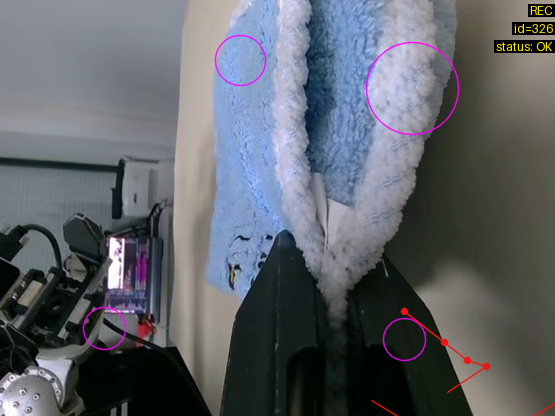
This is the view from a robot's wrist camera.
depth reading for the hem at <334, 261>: 0.067 m
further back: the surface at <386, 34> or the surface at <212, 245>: the surface at <212, 245>
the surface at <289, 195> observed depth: 0.074 m
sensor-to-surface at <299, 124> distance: 0.075 m
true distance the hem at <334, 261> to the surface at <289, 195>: 0.016 m
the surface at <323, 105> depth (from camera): 0.079 m
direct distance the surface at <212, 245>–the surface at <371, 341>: 0.134 m
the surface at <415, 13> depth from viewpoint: 0.066 m
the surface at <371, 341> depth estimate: 0.059 m
